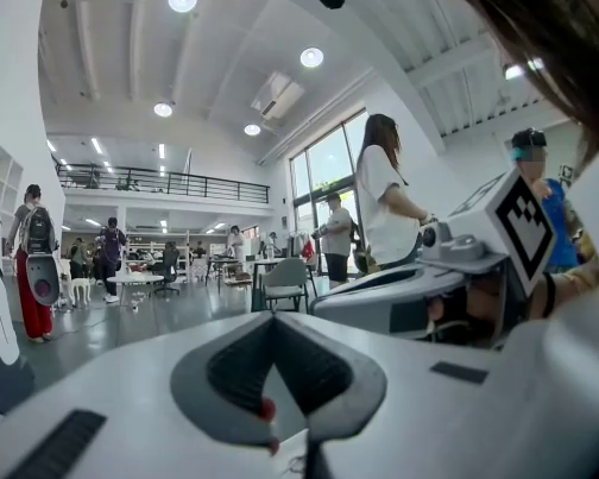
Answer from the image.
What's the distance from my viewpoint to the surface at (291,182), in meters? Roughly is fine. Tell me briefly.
The camera depth at the surface at (291,182) is 6.3 m.

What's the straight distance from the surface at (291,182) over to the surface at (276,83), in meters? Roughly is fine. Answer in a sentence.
The 3D distance between the surface at (291,182) and the surface at (276,83) comes to 3.3 m.

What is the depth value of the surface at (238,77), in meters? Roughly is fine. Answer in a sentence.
The estimated depth of the surface at (238,77) from the camera is 3.7 m.

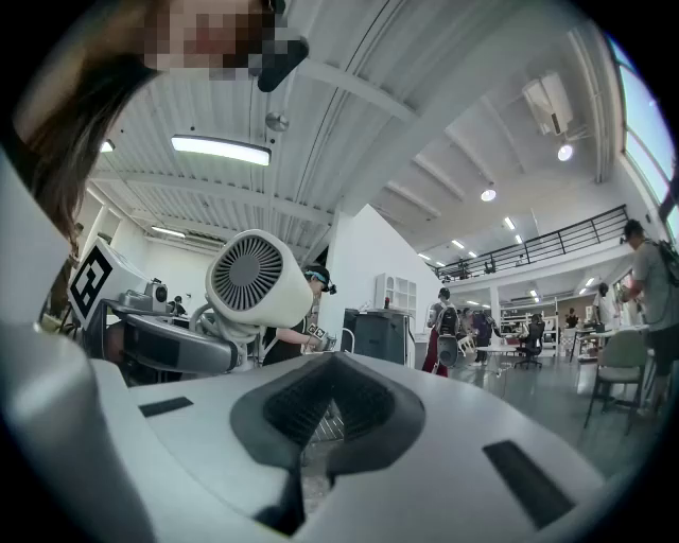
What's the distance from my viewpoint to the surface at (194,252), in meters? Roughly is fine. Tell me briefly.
The camera depth at the surface at (194,252) is 3.7 m.

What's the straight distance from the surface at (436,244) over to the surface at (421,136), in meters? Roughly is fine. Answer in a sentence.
The 3D distance between the surface at (436,244) and the surface at (421,136) comes to 7.0 m.

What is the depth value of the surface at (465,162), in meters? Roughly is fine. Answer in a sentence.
The estimated depth of the surface at (465,162) from the camera is 3.8 m.

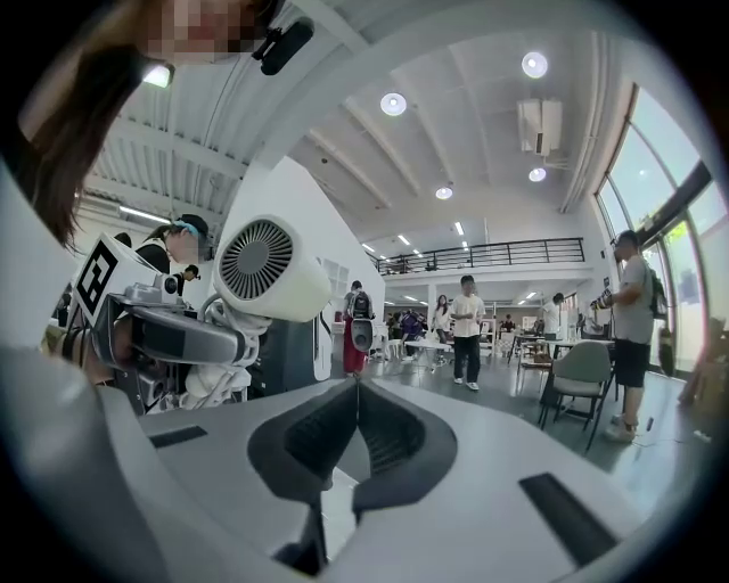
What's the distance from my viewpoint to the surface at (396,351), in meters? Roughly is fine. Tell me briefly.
The camera depth at the surface at (396,351) is 3.9 m.

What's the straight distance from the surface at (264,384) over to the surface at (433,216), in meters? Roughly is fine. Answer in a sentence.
The 3D distance between the surface at (264,384) and the surface at (433,216) comes to 7.3 m.

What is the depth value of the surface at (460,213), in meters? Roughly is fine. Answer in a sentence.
The estimated depth of the surface at (460,213) from the camera is 5.6 m.

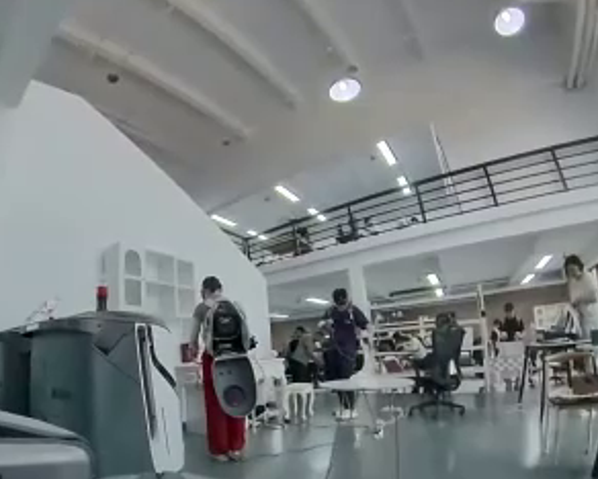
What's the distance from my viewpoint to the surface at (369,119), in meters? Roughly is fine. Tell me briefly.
The camera depth at the surface at (369,119) is 6.8 m.

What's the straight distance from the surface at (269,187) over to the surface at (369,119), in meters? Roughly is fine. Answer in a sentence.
The 3D distance between the surface at (269,187) and the surface at (369,119) comes to 2.6 m.

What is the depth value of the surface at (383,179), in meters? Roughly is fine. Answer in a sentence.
The estimated depth of the surface at (383,179) from the camera is 8.9 m.

